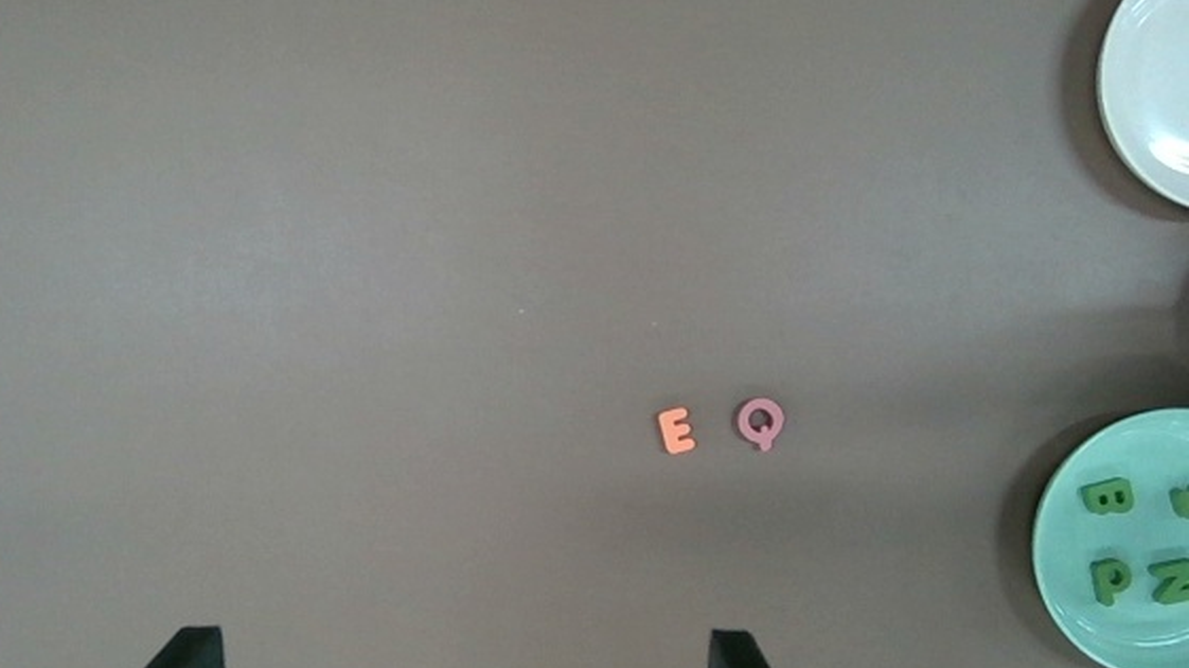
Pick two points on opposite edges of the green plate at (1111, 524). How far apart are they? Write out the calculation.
Actual size: about 17.7 cm
Opposite edges: (1110, 427), (1110, 666)
Size in the image = 666 - 427 = 239 px
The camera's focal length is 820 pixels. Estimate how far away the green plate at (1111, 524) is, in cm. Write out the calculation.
Depth = focal length * actual size / size in the image = 820 * 17.7 / 239 = 60.7 cm
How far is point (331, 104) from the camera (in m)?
0.606
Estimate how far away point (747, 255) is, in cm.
60.7
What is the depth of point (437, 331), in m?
0.614
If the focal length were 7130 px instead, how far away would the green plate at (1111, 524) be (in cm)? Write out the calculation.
Depth = focal length * actual size / size in the image = 7130 * 17.7 / 239 = 528.0 cm
